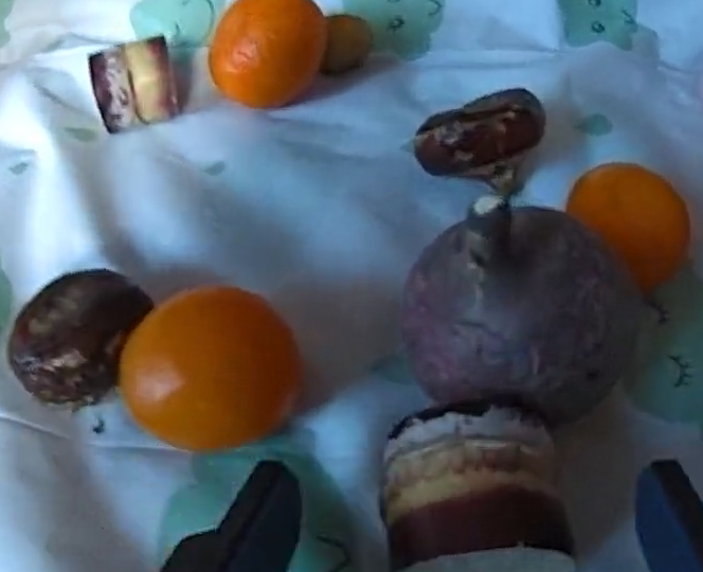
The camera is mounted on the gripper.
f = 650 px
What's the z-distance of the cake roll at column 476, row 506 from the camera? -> 10.0 cm
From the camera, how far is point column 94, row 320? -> 14.4 cm
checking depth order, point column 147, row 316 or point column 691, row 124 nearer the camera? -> point column 147, row 316
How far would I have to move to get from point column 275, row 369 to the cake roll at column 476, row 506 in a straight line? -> 5.3 cm
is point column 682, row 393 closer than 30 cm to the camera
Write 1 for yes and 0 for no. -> 1
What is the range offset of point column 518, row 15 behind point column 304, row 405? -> 10.9 cm
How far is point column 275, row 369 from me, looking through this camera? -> 13.4 cm
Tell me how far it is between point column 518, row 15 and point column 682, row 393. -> 18.7 cm
